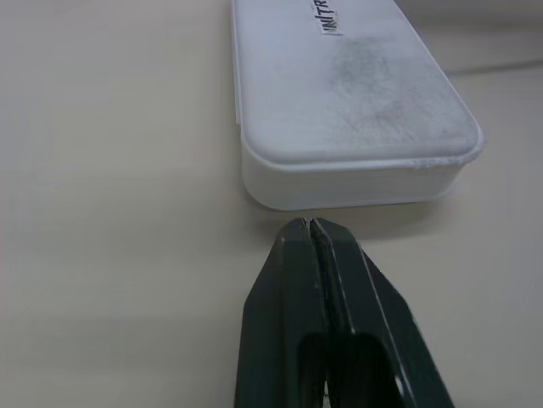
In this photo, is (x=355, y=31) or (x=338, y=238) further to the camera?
(x=355, y=31)

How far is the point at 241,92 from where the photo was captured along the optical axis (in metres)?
0.112

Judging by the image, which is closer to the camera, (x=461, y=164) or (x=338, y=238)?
(x=338, y=238)

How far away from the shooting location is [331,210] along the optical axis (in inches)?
4.62

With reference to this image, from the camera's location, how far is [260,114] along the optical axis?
0.104 metres

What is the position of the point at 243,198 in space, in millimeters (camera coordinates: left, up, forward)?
(10, 3, 121)

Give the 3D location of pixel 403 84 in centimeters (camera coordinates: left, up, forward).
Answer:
(-4.5, 4.1, 11.3)

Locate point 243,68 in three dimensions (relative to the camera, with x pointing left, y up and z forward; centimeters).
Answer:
(1.0, 4.9, 11.9)

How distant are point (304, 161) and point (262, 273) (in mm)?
36

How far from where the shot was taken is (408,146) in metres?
0.098

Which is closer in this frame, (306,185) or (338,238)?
(338,238)

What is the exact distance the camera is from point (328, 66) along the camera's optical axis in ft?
0.386

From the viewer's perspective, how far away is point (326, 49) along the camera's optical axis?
123mm

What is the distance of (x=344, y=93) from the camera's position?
110mm

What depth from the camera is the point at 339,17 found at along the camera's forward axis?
13.6 cm

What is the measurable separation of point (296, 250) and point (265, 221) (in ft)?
0.146

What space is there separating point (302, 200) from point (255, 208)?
18 mm

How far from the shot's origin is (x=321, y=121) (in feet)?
0.337

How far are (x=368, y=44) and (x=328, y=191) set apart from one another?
6.2cm

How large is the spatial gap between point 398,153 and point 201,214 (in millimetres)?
67
